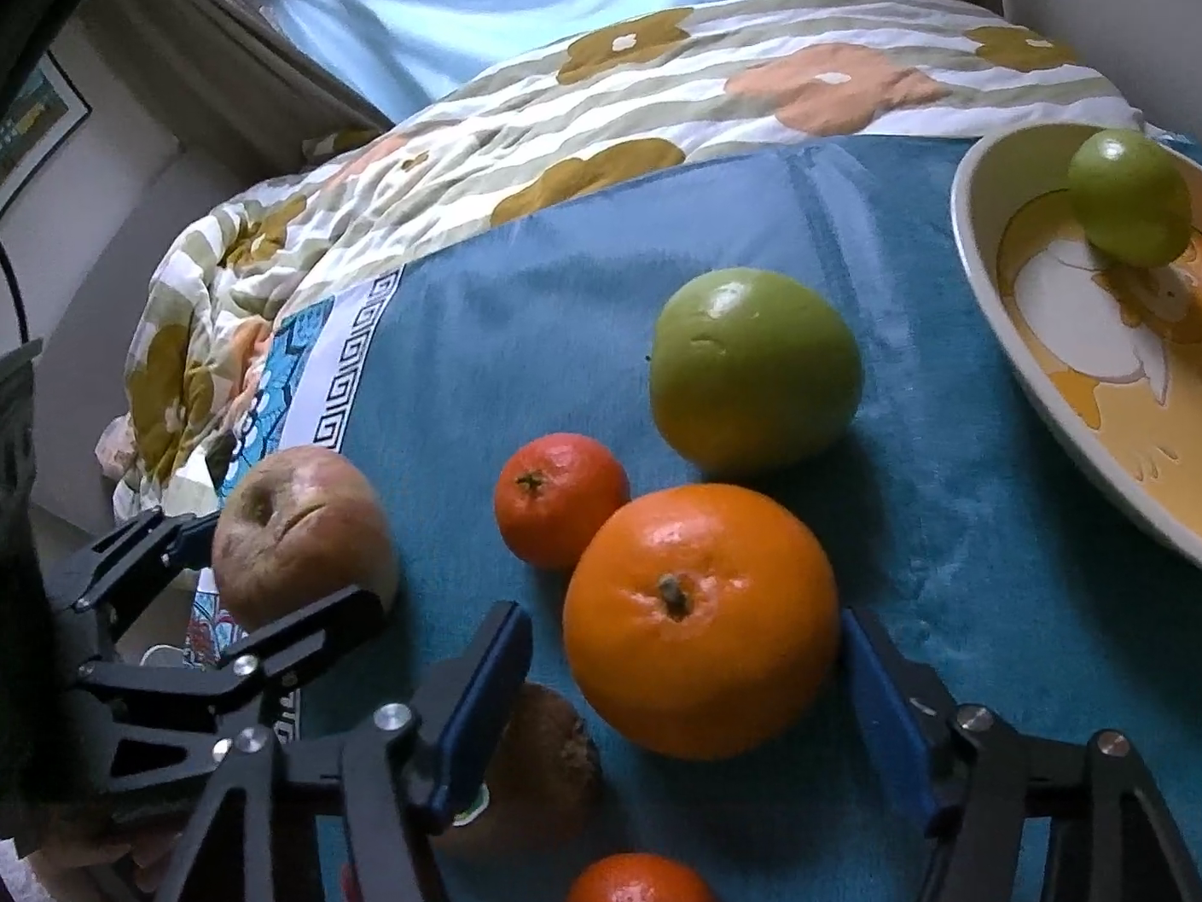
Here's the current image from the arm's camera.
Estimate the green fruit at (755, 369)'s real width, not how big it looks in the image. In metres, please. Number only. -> 0.052
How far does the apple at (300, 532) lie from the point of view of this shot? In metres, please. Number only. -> 0.119
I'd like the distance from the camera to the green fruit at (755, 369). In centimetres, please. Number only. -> 11.2
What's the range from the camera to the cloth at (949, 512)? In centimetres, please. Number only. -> 12.7
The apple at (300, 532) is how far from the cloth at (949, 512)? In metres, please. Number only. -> 0.179
